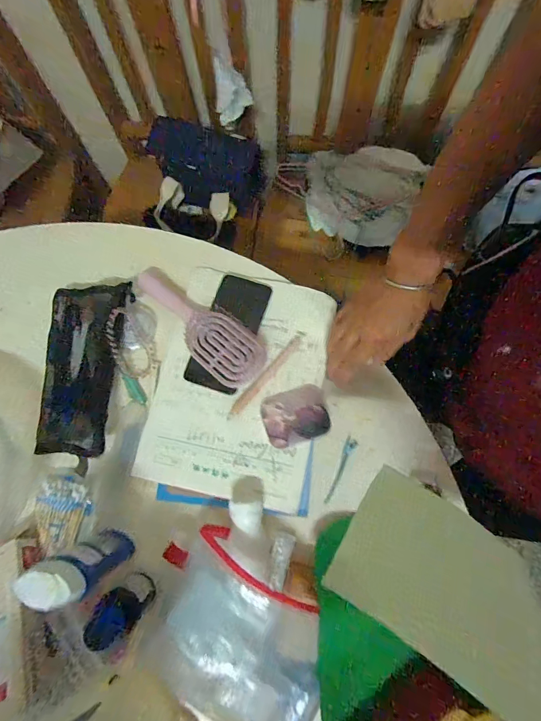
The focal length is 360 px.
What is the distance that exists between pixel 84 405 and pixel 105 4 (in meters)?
0.734

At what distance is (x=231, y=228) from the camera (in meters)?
0.872

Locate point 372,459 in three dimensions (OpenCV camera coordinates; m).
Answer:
(0.132, 0.127, 0.462)

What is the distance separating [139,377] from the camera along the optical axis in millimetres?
479

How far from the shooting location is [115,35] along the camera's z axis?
700mm

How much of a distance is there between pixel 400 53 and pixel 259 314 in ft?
1.971

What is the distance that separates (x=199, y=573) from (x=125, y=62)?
95.1 cm

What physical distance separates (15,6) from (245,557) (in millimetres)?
1061

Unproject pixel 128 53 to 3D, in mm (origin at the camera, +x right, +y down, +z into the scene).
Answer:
(-289, -623, 728)

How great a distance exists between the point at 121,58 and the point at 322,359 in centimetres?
76.9

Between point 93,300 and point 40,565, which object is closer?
point 40,565

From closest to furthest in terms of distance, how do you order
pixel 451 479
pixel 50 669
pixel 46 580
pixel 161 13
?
pixel 46 580 → pixel 50 669 → pixel 451 479 → pixel 161 13

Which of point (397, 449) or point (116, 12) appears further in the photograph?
point (116, 12)

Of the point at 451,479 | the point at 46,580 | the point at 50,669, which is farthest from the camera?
the point at 451,479

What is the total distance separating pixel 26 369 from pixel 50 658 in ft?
1.098

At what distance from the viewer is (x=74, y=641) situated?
372 mm

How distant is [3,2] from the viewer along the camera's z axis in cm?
68.8

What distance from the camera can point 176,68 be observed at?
749mm

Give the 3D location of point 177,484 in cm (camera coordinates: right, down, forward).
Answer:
(-11.3, 15.1, 43.7)

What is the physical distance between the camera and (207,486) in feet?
1.434

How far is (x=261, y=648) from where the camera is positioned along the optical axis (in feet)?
1.218

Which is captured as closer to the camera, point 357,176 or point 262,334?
point 262,334

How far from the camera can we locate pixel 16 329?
50.4cm
